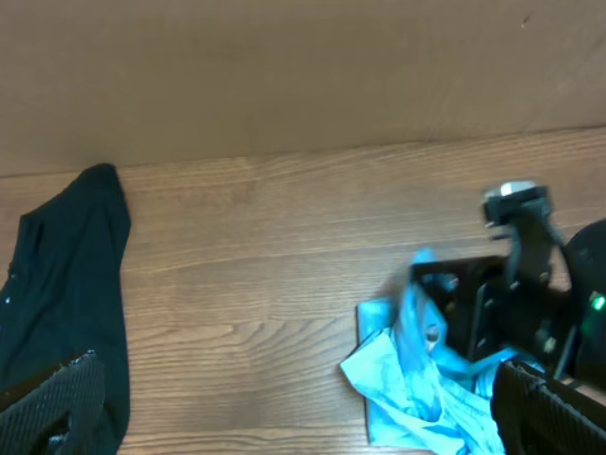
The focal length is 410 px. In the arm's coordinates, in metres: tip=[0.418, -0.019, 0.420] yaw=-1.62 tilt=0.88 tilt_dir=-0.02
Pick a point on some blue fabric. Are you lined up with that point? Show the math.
Blue fabric: pixel (427, 391)
Spot straight below the gripper: (311, 405)
Gap right in the image ≈ 0.123 m
Gap up in the image ≈ 0.013 m
Image right, in the arm's axes = (cos(yaw), sin(yaw)) = (cos(-1.62), sin(-1.62)) = (-0.049, -0.999)
Image up, in the arm's axes = (-sin(yaw), cos(yaw)) = (0.999, -0.049)
Move = gap right × image right + gap up × image up = 0.123 × (-0.049, -0.999) + 0.013 × (0.999, -0.049) = (0.007, -0.124) m
New position = tip + move = (0.418, -0.019) + (0.007, -0.124) = (0.425, -0.143) m
Distance to move = √(0.007² + (-0.124)²) = 0.124 m
Lined up (within 0.02 m)? 0.124 ≥ 0.02, so no
